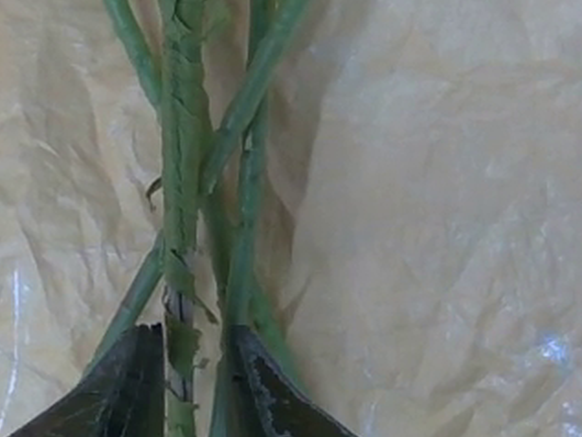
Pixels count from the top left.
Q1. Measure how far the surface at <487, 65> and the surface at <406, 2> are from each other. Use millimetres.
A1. 19 millimetres

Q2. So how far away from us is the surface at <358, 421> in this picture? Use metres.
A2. 0.169 metres

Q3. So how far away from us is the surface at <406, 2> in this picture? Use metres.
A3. 0.154 metres

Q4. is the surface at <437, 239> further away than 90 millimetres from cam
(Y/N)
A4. Y

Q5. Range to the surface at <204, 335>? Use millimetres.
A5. 163 millimetres

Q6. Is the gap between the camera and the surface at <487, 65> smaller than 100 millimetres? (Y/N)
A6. N

